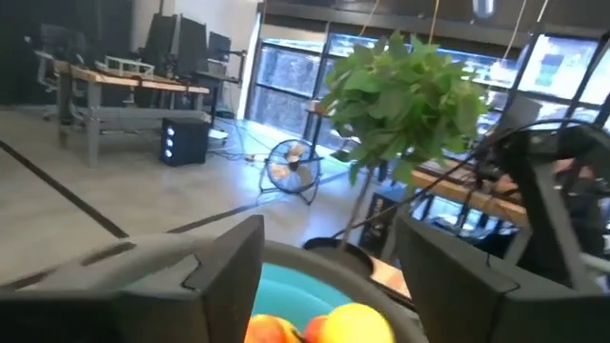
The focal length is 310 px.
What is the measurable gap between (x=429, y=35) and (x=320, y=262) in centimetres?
426.4

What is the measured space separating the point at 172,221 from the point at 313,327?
7.503 ft

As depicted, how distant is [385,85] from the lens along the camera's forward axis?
0.34 m

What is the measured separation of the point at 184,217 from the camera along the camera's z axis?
2340mm

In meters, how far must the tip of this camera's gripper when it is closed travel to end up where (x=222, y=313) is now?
0.05

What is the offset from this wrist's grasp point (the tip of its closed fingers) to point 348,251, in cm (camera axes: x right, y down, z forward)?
(5.9, 10.9, 40.8)

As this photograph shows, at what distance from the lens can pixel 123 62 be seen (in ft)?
9.64

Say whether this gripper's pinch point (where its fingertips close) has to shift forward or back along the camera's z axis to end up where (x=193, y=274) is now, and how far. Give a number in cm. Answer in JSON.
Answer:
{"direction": "back", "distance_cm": 4.7}

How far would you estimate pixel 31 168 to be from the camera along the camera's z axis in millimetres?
2535

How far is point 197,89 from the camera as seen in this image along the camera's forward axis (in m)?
3.52

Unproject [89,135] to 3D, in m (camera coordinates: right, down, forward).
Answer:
(-1.976, -0.352, 2.772)

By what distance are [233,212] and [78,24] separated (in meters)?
3.14

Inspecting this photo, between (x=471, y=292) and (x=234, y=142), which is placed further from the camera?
(x=234, y=142)

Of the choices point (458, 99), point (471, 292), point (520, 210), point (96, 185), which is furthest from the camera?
point (96, 185)

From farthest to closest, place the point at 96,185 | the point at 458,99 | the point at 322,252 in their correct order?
the point at 96,185, the point at 322,252, the point at 458,99

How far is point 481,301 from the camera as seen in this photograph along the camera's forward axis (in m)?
0.06

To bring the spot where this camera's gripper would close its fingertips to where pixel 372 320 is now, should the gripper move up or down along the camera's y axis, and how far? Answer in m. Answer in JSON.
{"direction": "down", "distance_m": 0.065}

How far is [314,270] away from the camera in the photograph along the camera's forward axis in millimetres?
244

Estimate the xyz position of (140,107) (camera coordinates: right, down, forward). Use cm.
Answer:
(-176.3, -71.4, 324.9)

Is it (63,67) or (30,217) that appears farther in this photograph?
(63,67)

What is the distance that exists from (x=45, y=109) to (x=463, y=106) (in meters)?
4.80

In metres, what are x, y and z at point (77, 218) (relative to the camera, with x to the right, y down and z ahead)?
(-1.512, 0.291, 2.013)

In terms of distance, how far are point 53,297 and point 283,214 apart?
9.087 ft

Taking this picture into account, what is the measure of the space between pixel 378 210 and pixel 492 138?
1.91 m

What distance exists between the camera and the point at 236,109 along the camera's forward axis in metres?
5.24

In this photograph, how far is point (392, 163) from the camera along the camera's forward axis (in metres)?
0.39

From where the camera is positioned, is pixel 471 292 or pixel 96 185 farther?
pixel 96 185
